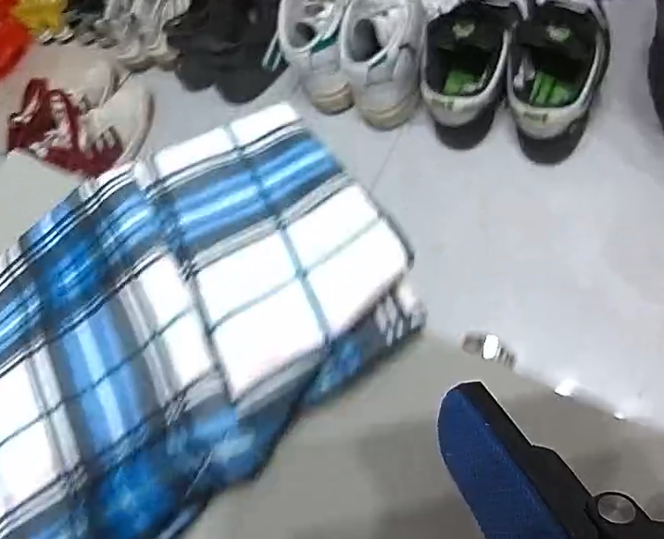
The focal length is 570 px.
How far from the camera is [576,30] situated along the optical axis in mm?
599

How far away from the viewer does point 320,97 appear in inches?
30.08

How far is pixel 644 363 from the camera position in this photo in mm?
543

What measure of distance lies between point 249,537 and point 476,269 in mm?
538

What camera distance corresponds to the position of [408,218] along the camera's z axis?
0.70 metres

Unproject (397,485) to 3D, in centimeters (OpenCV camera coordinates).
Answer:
(1.9, 5.8, 14.6)

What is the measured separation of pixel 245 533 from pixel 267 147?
0.12 meters

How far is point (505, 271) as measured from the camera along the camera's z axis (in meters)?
0.64

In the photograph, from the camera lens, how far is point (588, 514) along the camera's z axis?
7.7 cm

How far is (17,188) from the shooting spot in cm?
24.3

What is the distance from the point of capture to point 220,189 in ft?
0.60

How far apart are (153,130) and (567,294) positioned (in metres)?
0.71

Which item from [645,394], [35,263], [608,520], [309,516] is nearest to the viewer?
[608,520]

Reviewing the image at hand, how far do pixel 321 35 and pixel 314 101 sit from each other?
0.10 meters

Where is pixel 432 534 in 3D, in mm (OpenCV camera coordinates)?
(29, 69, 137)

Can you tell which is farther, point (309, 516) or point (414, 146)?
point (414, 146)

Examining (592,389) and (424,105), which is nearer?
(592,389)

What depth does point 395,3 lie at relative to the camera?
679 millimetres

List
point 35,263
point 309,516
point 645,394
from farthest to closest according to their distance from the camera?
point 645,394 → point 35,263 → point 309,516

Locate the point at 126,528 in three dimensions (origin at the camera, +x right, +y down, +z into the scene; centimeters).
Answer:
(-5.4, 7.5, 14.3)

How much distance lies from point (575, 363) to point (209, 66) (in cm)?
69.7

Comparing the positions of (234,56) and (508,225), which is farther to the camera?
(234,56)

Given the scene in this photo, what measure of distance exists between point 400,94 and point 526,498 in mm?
674
